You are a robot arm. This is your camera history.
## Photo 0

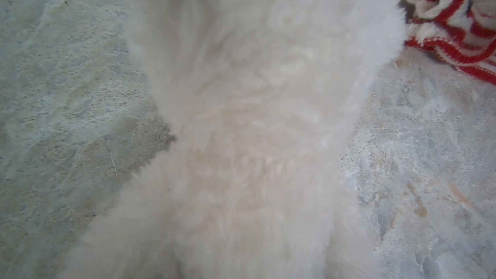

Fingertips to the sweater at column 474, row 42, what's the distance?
232 mm

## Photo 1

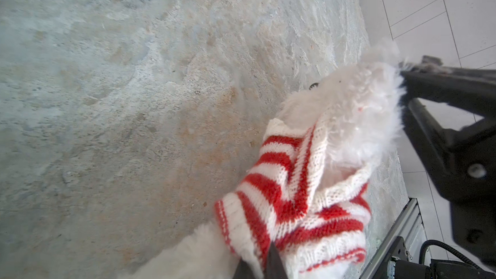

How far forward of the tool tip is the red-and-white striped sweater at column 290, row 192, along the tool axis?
15 mm

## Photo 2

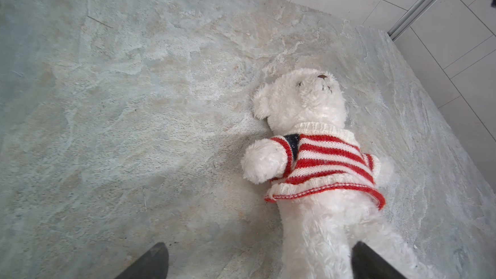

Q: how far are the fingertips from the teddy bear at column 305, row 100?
197 mm

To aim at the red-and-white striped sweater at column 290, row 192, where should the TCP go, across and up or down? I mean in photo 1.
right by 17 mm, up by 23 mm

